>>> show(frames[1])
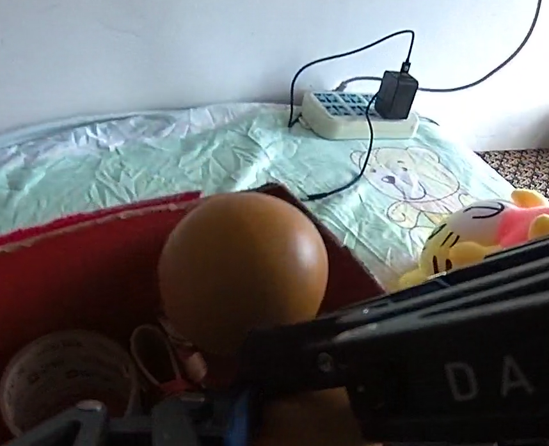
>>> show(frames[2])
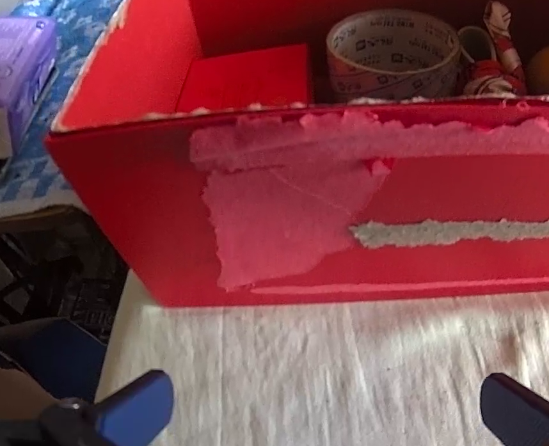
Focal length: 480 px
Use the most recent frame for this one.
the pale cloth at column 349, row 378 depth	20.7 cm.
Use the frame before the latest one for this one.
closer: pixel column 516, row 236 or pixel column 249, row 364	Pixel column 249, row 364.
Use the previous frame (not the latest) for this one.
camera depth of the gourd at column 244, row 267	13.0 cm.
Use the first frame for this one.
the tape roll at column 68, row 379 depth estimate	26.4 cm.
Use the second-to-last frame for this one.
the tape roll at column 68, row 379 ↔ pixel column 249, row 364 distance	20.0 cm.
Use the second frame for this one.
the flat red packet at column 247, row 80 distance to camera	27.6 cm.
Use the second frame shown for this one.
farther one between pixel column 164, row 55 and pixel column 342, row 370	Pixel column 164, row 55.
